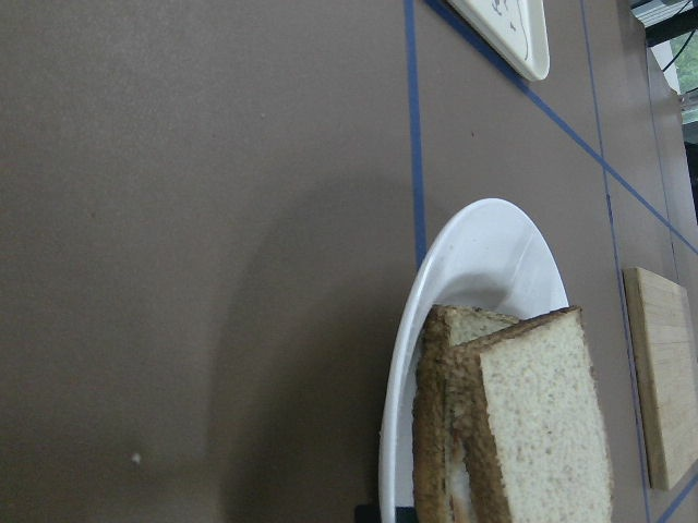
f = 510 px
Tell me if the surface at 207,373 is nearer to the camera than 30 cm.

Yes

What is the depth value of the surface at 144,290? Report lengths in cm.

14.8

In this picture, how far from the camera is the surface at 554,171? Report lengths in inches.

17.6

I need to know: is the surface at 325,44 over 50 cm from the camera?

No

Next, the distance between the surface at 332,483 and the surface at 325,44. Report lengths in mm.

186

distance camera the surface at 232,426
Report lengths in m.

0.163

